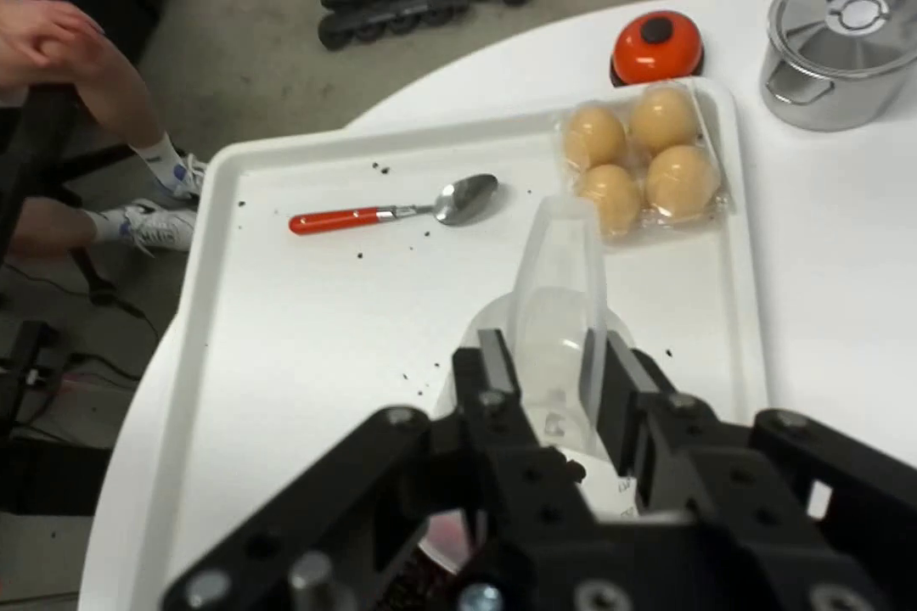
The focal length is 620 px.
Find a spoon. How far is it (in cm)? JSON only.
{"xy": [363, 216], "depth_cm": 52.6}
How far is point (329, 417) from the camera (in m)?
0.480
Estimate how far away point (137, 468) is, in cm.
52.6
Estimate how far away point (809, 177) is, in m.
0.428
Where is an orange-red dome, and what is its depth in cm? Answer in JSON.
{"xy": [669, 64], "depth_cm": 47.5}
